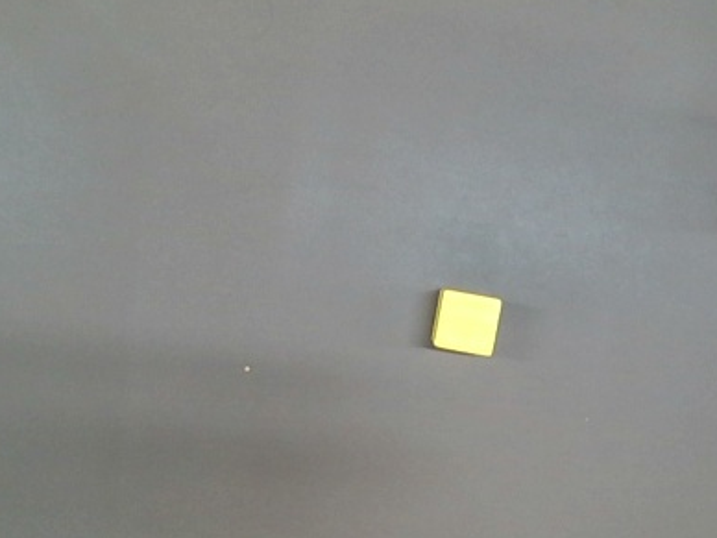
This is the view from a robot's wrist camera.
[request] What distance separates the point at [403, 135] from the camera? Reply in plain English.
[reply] The photo places the point at [403, 135] at a depth of 644 mm.
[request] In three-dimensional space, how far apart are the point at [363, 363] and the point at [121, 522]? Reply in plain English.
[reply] The distance from the point at [363, 363] to the point at [121, 522] is 265 mm.
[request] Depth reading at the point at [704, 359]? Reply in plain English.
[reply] From the lens, the point at [704, 359] is about 626 mm away.
